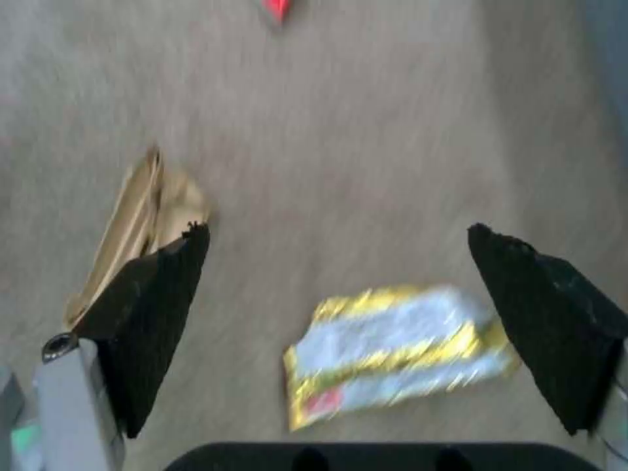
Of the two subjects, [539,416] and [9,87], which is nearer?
[539,416]

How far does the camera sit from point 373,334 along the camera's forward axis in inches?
11.40

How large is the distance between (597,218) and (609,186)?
0.109 ft

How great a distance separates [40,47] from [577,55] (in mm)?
712

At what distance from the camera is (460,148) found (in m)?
0.375

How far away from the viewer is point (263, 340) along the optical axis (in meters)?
0.306

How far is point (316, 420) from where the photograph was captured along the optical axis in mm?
279

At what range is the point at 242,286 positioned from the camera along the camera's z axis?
12.77 inches

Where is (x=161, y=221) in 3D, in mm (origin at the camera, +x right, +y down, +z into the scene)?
(-151, -12, 312)

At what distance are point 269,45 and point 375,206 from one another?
0.230m

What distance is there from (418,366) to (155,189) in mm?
272

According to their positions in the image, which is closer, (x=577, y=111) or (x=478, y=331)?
(x=478, y=331)

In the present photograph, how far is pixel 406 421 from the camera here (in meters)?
0.282

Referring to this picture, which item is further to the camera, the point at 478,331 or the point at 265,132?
the point at 265,132

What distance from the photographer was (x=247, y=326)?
1.020ft

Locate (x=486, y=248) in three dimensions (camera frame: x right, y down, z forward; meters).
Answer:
(0.061, 0.003, 0.113)

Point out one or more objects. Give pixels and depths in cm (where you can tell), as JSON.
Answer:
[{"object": "red-and-white packet", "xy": [277, 7]}, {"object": "wrapper", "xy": [399, 353], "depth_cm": 28.1}, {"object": "brown paper bag", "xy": [148, 216], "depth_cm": 30.4}]

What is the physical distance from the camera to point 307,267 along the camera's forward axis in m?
0.330
